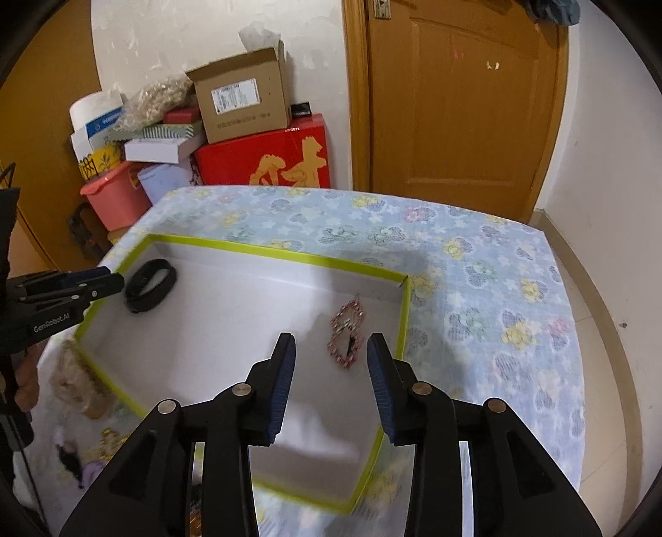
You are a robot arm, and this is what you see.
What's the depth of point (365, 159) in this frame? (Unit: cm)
83.7 centimeters
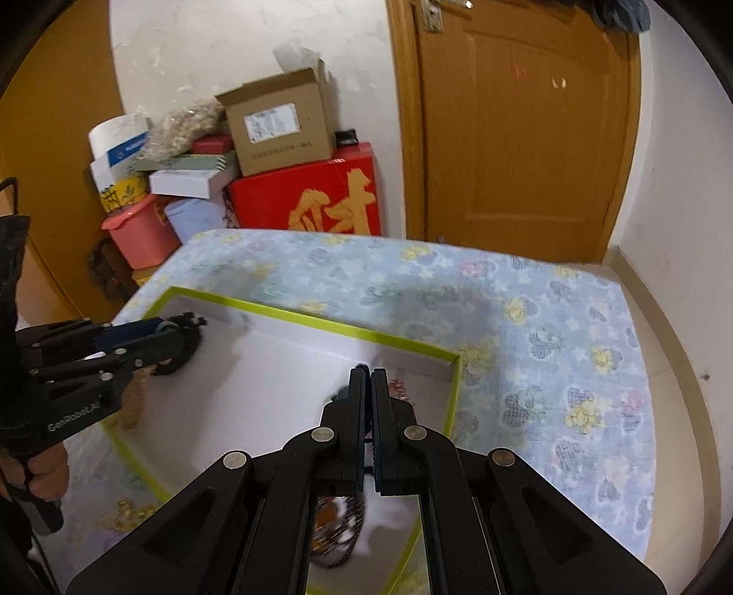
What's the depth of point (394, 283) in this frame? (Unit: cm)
25.2 centimeters
